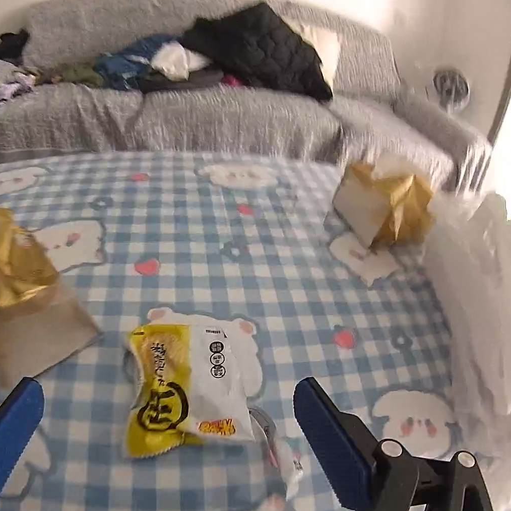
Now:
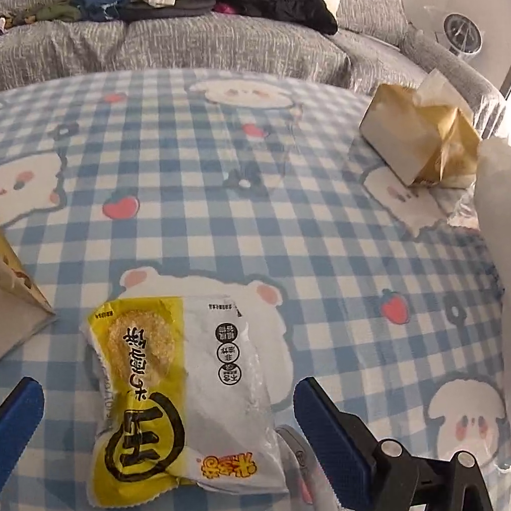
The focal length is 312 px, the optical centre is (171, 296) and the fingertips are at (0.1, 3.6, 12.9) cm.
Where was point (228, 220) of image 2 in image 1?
[222, 278]
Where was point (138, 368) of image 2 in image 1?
[160, 367]
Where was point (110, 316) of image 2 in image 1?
[142, 335]
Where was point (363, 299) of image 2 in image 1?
[318, 331]
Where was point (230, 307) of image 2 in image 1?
[219, 332]
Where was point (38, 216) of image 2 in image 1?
[87, 268]
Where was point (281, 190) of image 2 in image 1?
[262, 256]
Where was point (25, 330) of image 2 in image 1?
[81, 343]
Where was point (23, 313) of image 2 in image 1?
[79, 331]
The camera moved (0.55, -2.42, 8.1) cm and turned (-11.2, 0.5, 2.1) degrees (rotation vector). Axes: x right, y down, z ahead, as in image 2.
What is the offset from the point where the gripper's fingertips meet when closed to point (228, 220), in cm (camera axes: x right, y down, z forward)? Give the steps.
Match in image 1: (222, 278)
Lens distortion: too large to triangulate
Depth by eye ≈ 18.6 cm
Right of the camera = (x - centre x) · depth / focal length = (228 - 171) · 18.6 / 312 = 3.4 cm
Down from the camera = (y - centre y) · depth / focal length = (220 - 296) · 18.6 / 312 = -4.5 cm
From the fingertips = (right, down, depth) - fingertips = (3.4, -4.5, 18.6) - (0.1, 3.6, 12.9) = (3.3, -8.1, 5.7) cm
If I closed now, would that point be between the fingertips? no
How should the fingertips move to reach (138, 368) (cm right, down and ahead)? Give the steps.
Match in image 1: (160, 367)
Lens distortion: small
Without the rotation = (160, 367) rotated by (11.2, -0.5, -2.1) degrees = (159, 305)
Disparity in y = 305 - 368 = -63 px
Pixels from centre = 305 - 296 = 9 px
Depth = (focal length · move down - pixels from centre · move ahead) / disparity = (312 · (-2.42) - 9 · 8.1) / (-63) = (-755.04 - 72.9) / (-63) = -827.94 / (-63) = 13.1 cm
Right of the camera = (x - centre x) · depth / focal length = (138 - 171) · 13.1 / 312 = -1.4 cm
Down from the camera = (y - centre y) · depth / focal length = (368 - 296) · 13.1 / 312 = 3.0 cm
From the fingertips = (right, down, depth) - fingertips = (-1.4, 3.0, 13.1) - (0.1, 3.6, 12.9) = (-1.5, -0.6, 0.2) cm
If I closed now, would that point be between the fingertips? yes
